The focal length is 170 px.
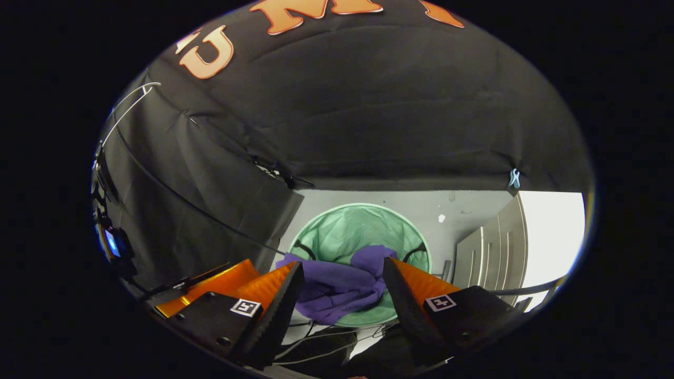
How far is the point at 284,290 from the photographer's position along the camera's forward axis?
9.9cm

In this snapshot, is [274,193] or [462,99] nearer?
[462,99]

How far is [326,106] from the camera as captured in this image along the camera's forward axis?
0.542m

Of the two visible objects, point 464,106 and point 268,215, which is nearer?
point 464,106

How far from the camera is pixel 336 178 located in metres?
0.952

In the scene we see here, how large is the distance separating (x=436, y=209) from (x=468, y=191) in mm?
259

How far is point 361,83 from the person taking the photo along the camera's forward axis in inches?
17.60

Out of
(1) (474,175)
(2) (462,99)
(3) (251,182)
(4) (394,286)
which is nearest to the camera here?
(4) (394,286)

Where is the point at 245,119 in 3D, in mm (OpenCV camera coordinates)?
(-429, -386, 623)

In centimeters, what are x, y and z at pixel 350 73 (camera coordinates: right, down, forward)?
(3.8, -43.5, 41.6)

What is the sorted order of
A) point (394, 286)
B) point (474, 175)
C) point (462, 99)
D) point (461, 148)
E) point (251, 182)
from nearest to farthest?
point (394, 286) < point (462, 99) < point (461, 148) < point (474, 175) < point (251, 182)

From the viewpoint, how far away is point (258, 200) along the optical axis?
96.4 centimetres

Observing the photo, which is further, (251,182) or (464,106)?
(251,182)

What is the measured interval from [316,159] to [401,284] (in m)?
0.786

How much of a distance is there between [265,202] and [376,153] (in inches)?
29.14

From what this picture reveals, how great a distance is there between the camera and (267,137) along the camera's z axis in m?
0.726

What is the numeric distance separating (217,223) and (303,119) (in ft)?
2.688

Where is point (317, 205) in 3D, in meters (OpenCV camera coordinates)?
(-0.137, 0.084, 1.058)

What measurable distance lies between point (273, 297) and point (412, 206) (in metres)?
0.884

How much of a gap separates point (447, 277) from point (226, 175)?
127.1cm

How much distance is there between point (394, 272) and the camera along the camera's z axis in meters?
0.128

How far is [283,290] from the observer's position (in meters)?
0.099

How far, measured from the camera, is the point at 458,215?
28.93 inches
